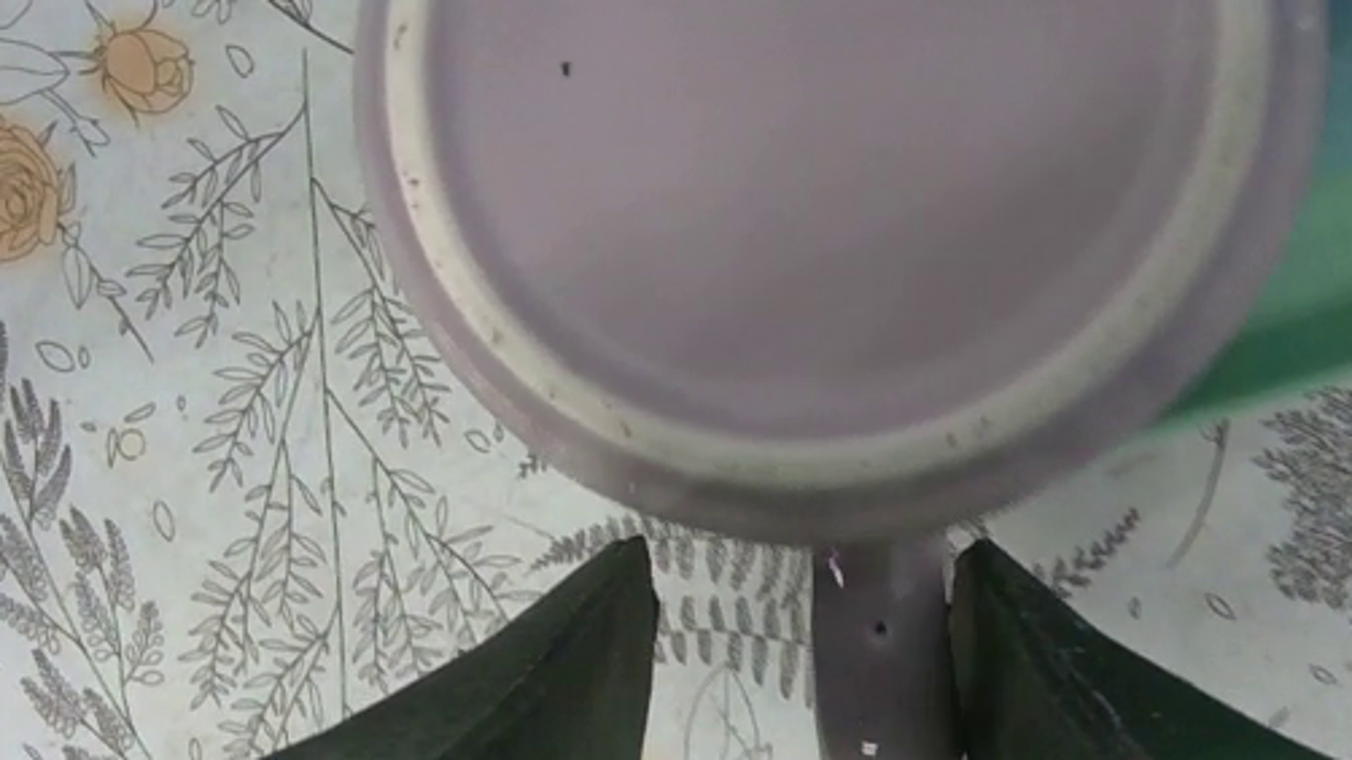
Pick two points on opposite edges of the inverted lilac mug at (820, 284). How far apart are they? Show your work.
Physical size ~ 8.8 cm
Edge pixels: (405, 284), (1256, 284)
Size in the image = 1256 - 405 = 851 px
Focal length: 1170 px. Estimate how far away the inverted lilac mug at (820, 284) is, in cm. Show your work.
Distance from the camera = focal length * physical size / size in the image = 1170 * 8.8 / 851 = 12.1 cm
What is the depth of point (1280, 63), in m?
0.11
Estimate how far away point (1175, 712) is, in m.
0.09
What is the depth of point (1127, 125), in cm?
11.2
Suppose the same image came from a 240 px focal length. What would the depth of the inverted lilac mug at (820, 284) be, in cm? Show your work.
Distance from the camera = focal length * physical size / size in the image = 240 * 8.8 / 851 = 2.5 cm
